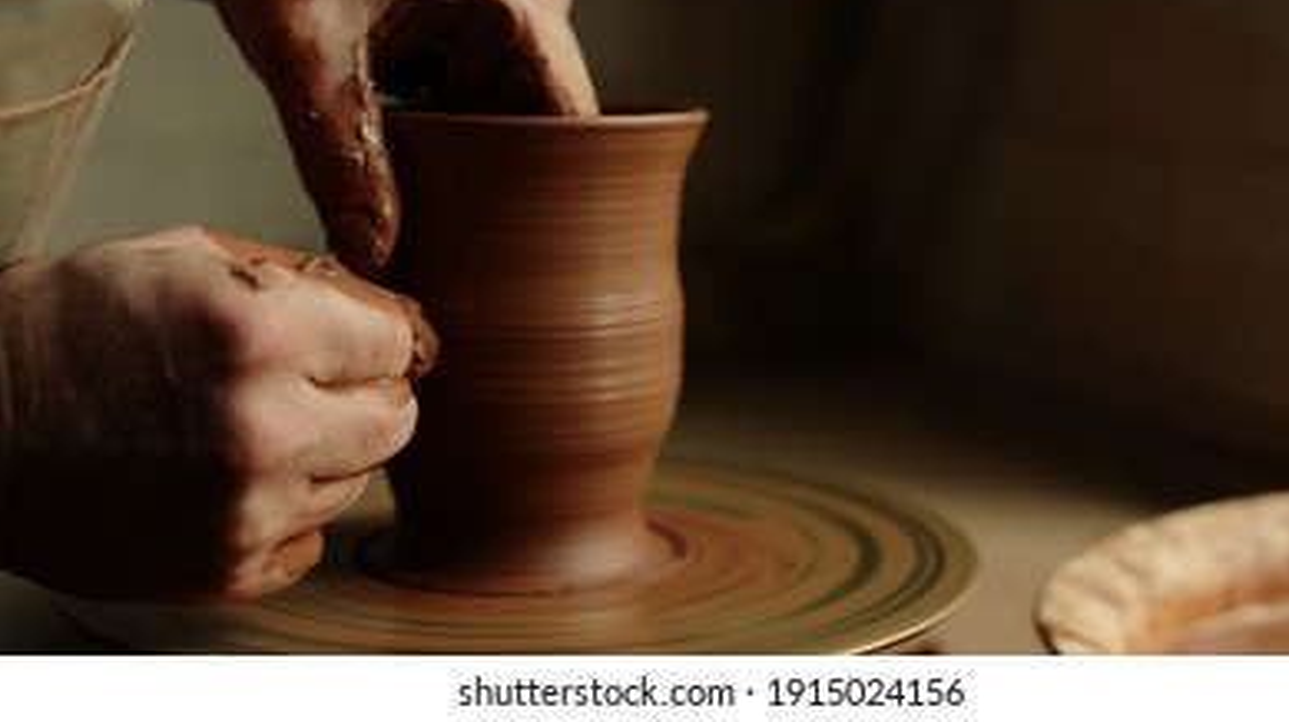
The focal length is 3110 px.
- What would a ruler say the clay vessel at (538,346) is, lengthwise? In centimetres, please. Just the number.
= 15.5
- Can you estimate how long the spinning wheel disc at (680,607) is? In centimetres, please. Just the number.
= 29.0
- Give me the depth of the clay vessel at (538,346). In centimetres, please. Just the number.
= 100.5
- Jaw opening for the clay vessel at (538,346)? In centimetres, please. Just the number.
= 9.8
